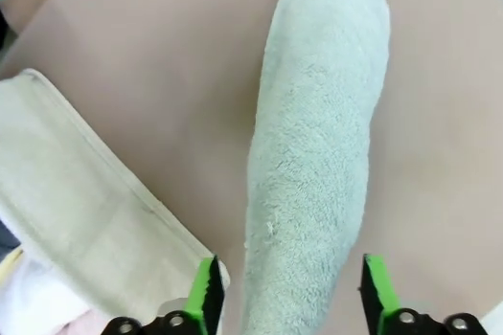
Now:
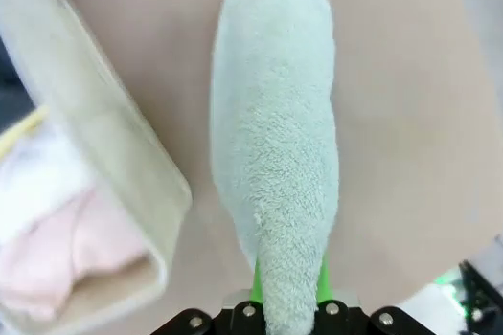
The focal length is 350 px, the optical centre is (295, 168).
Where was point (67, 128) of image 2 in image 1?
[66, 275]
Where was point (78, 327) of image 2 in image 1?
out of view
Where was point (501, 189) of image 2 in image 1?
out of view
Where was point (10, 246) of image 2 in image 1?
out of view
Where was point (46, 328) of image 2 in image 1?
out of view
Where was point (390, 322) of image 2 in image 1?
on the gripper
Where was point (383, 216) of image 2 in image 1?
[443, 257]
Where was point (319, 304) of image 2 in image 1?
on the gripper
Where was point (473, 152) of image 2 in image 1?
out of view
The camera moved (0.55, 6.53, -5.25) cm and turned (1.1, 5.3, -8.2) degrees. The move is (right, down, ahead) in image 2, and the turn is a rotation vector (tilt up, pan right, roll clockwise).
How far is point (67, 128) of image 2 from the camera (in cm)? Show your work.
Match in image 1: (66, 275)
Lens distortion: too large to triangulate
Estimated depth: about 18.8 cm
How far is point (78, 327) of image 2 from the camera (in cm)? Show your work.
Match in image 1: out of view, so can't triangulate
Estimated depth: about 24.7 cm
